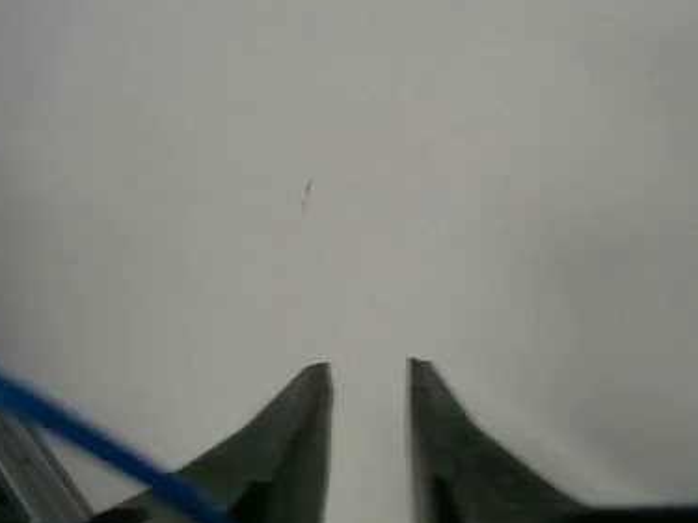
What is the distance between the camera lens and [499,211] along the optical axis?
0.743 ft

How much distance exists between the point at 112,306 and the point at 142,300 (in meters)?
0.028

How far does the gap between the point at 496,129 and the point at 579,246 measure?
50 millimetres

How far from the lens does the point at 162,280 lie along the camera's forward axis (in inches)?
13.79

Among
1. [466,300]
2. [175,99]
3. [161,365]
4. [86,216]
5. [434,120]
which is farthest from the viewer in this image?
[86,216]

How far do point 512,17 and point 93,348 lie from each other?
10.51 inches

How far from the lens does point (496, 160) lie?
0.230 meters

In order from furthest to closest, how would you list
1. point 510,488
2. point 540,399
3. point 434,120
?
1. point 434,120
2. point 540,399
3. point 510,488

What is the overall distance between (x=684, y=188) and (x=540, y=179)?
0.142ft

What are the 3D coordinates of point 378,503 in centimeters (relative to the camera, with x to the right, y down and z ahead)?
(1.0, 8.0, 24.2)

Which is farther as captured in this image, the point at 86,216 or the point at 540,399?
the point at 86,216

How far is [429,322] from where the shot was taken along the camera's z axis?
23.9 cm

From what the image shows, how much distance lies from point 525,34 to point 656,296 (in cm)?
9.4

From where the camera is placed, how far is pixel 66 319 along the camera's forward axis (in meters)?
0.409

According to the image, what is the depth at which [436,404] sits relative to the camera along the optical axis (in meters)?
0.117

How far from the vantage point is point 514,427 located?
21.1 cm

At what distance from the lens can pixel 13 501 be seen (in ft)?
1.317

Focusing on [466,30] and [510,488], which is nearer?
[510,488]

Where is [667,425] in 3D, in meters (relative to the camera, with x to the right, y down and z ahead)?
(0.081, 0.042, 0.181)

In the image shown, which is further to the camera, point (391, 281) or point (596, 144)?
point (391, 281)

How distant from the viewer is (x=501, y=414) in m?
0.215

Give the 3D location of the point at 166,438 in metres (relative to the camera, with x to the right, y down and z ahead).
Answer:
(-0.081, 0.079, 0.329)

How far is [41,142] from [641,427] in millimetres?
401
